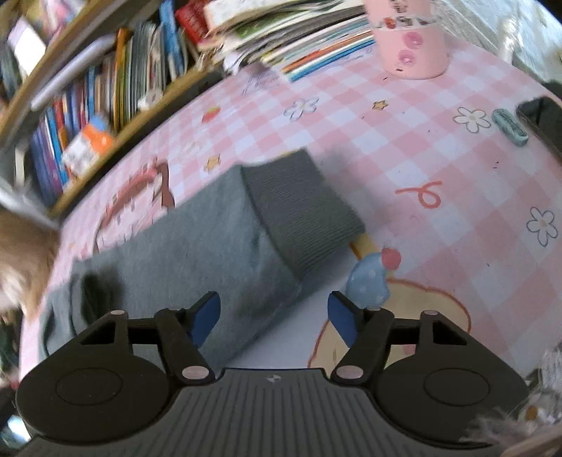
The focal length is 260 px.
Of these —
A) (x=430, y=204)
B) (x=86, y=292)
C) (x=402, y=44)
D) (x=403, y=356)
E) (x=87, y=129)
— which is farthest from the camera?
(x=87, y=129)

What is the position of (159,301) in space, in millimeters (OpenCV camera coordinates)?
(-104, 61, 219)

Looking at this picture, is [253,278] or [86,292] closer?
[253,278]

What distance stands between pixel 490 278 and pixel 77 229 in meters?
0.680

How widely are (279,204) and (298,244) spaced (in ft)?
0.111

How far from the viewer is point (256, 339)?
17.6cm

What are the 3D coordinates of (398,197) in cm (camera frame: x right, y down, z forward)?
(9.4, -2.7, 17.8)

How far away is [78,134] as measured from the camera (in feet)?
1.516

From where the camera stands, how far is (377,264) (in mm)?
163

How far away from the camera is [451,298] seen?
129 millimetres

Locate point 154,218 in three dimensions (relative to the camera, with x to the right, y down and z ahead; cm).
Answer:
(-15.4, -2.1, 31.6)

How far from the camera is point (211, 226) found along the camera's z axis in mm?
206

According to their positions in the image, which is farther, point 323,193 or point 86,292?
point 86,292

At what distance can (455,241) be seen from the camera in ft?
0.470

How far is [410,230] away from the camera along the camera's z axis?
0.163 m

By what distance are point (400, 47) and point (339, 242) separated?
9.07 inches

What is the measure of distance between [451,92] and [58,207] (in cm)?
87.9

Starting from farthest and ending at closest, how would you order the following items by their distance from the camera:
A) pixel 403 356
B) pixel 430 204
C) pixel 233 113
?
pixel 233 113 → pixel 430 204 → pixel 403 356

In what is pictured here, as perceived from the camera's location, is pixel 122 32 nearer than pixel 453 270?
No

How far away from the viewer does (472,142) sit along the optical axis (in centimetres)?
16.6

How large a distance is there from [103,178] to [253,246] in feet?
1.819

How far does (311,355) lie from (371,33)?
0.419 meters

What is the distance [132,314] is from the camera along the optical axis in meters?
0.230
